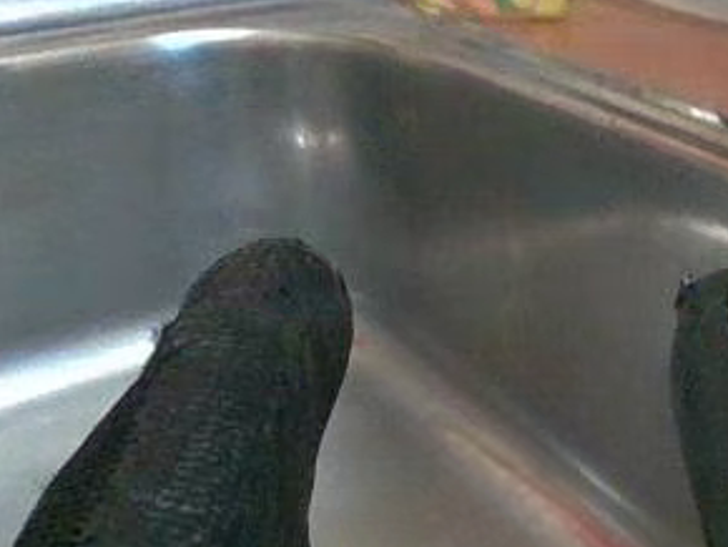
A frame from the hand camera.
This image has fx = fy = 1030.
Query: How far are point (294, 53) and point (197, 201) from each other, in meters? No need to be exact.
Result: 0.08 meters
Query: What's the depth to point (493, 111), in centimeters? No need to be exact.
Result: 38 centimeters
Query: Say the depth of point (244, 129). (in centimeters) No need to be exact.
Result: 45 centimeters
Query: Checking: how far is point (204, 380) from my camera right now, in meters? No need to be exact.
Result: 0.07 meters
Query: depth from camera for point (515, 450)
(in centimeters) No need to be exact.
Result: 40 centimeters
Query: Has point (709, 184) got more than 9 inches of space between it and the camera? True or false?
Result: true
